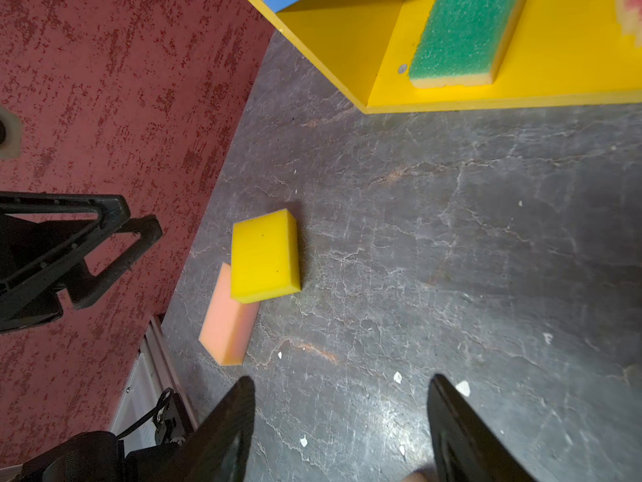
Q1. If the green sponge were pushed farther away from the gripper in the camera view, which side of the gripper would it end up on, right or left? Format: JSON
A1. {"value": "right"}

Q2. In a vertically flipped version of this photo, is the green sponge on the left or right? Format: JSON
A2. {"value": "right"}

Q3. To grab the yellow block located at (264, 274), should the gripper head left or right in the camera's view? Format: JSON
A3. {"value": "left"}

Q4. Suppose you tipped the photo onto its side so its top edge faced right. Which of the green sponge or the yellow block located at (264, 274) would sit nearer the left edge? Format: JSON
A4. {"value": "the yellow block"}

